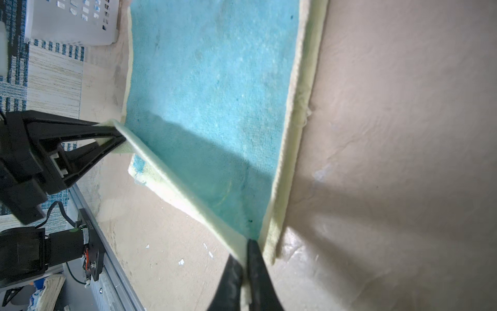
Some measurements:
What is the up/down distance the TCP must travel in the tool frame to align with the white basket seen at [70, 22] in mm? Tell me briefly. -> Estimate: 135 mm up.
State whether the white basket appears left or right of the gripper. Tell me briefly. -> Pretty sure it's left.
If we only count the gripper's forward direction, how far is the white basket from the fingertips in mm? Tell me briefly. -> 263 mm in the pointing direction.
